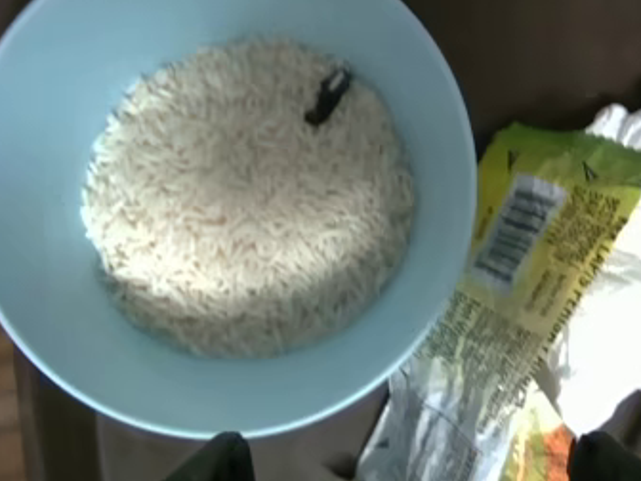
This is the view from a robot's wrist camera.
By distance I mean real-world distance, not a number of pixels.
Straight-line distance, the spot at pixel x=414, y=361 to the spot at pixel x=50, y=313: 94 millimetres.
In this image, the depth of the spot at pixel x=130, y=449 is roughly 202 millimetres.
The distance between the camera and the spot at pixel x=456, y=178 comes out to 152 millimetres.
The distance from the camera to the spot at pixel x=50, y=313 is 165 millimetres.
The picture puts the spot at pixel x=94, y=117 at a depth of 187 millimetres.
